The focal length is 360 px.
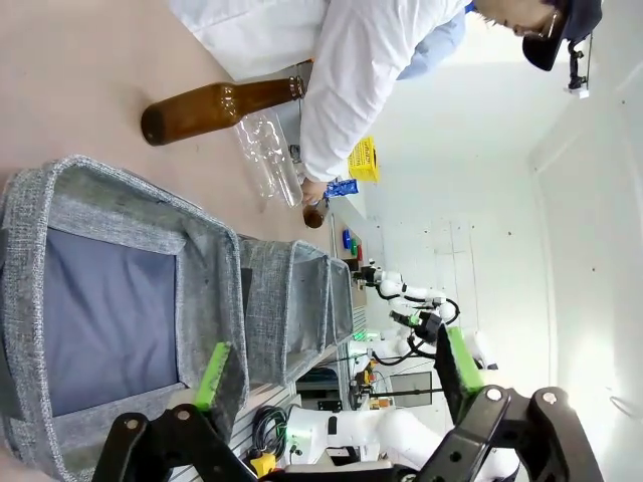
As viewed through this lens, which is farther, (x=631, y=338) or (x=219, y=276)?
(x=631, y=338)

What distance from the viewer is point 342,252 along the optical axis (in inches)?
90.09

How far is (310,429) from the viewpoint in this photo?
957 millimetres

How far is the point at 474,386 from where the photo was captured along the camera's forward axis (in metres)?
0.099

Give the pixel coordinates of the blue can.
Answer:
[342, 187]

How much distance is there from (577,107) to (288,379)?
274.3 centimetres

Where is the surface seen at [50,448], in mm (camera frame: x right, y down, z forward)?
(-155, 116, 143)

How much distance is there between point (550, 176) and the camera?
285.5 cm

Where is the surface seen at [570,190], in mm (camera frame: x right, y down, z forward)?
(2063, -468, 2511)

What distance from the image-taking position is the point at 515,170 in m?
3.308

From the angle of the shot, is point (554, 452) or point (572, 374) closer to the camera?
point (554, 452)

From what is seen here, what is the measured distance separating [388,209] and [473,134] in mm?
1221

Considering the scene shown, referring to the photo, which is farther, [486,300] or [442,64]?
[486,300]

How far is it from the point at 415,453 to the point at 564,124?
8.925 ft

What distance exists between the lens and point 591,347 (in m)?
2.323

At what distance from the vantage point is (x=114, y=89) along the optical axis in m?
0.323

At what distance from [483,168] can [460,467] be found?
12.547 ft

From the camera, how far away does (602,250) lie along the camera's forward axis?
2110mm
